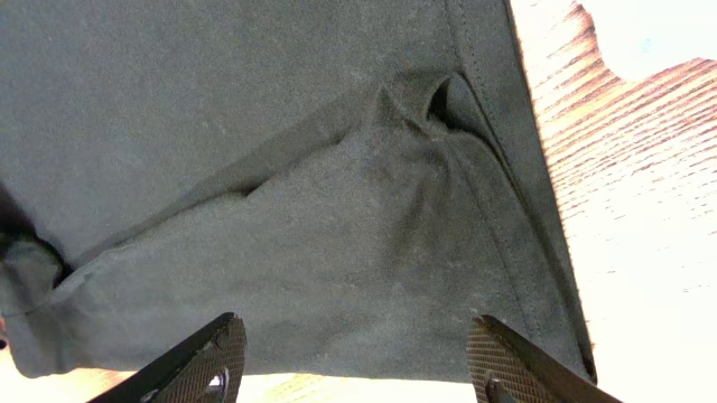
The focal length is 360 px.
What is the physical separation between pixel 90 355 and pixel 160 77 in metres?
0.386

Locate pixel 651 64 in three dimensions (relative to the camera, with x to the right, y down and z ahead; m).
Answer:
(0.081, -0.037, 0.098)

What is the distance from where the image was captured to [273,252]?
8.38 inches

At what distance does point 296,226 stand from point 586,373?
15.5 centimetres

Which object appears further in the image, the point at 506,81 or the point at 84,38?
the point at 84,38

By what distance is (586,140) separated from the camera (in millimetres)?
126

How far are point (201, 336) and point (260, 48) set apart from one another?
12.7cm

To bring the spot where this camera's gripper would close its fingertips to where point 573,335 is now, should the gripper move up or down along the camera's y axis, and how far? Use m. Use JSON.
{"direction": "down", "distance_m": 0.024}

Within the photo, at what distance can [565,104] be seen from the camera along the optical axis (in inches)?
4.86

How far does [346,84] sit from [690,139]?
0.119 m

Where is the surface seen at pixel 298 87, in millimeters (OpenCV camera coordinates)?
(-25, -49, 160)

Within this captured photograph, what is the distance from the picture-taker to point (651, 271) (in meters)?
0.136

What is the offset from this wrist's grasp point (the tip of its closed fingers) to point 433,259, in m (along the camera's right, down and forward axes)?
(0.037, -0.007, 0.076)

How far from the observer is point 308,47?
0.150 meters

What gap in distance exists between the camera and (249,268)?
0.228m

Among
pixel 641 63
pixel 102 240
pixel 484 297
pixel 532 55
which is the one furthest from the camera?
pixel 102 240

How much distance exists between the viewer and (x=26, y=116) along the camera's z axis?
9.99 inches

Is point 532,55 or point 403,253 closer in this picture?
point 532,55

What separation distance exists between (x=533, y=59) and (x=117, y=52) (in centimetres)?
20.3

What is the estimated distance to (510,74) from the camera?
4.93 inches

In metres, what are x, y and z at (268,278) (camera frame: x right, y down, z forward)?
(-0.054, 0.048, 0.225)

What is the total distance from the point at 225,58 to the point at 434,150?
105 mm

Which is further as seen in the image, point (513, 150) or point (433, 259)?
point (433, 259)

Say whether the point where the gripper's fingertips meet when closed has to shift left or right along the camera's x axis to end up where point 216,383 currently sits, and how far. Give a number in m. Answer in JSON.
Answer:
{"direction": "left", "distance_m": 0.031}

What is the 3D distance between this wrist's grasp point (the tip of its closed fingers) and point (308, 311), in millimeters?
137

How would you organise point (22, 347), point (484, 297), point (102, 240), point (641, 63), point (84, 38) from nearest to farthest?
point (641, 63) < point (484, 297) < point (84, 38) < point (102, 240) < point (22, 347)

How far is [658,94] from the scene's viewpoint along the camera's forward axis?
0.369 ft
